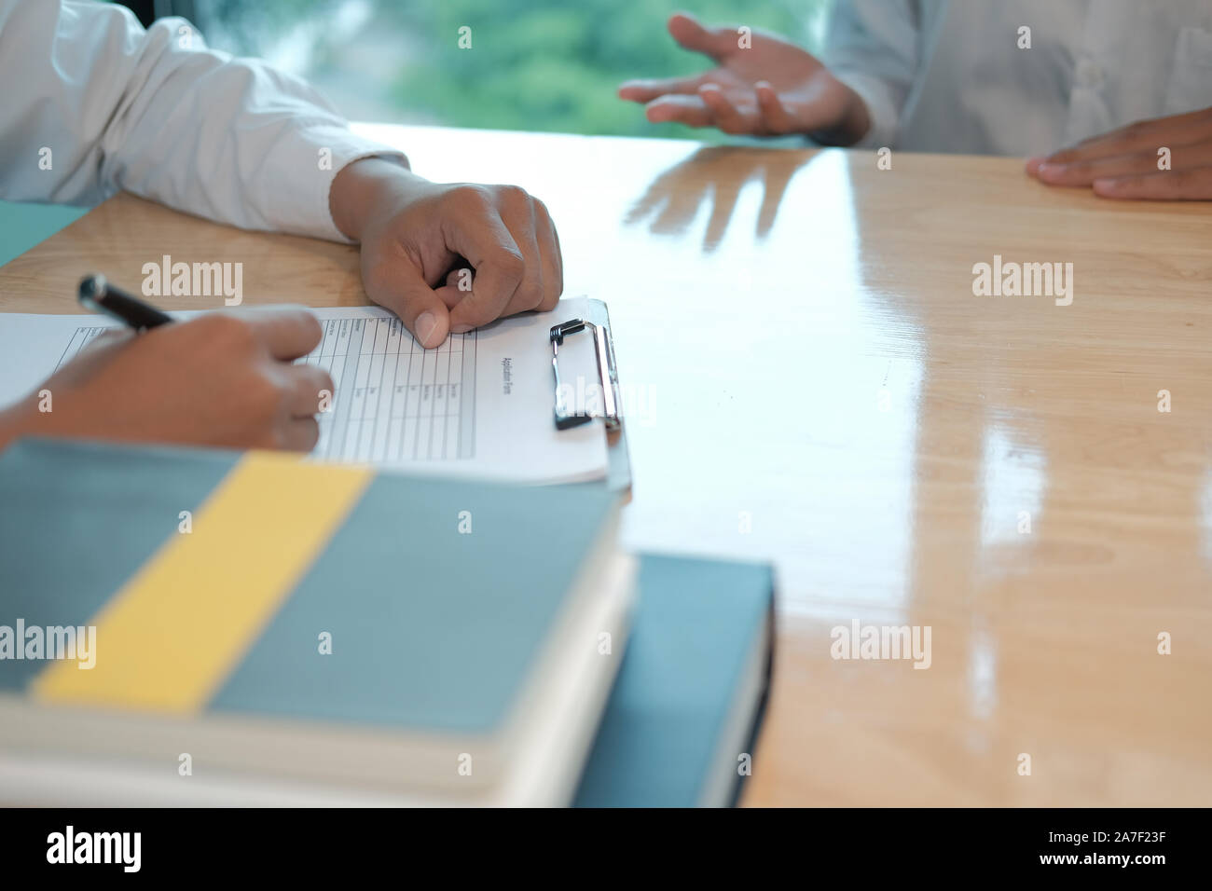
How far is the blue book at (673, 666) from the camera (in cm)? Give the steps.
Edge pixels: (721, 559), (656, 808)
Real span ≈ 9.6 cm
Apparent span = √((721 - 656)² + (808 - 559)²) = 257 px
Focal length ≈ 1050 px
Distance = focal length × real span / apparent span = 1050 × 9.6 / 257 = 39.2 cm
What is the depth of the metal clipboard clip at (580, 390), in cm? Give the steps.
Edge pixels: (578, 318), (584, 425)
Real span ≈ 6.2 cm
Apparent span = √((584 - 578)² + (425 - 318)²) = 107 px
Distance = focal length × real span / apparent span = 1050 × 6.2 / 107 = 60.8 cm
